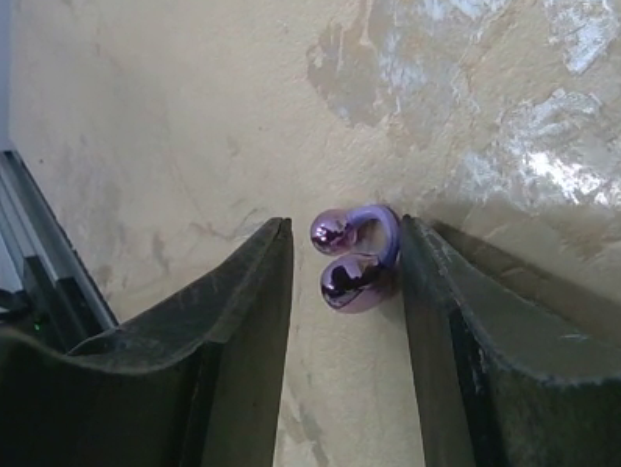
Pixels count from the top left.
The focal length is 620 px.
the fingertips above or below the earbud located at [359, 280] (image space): above
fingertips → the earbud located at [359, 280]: 0.012 metres
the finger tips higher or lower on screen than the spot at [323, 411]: higher
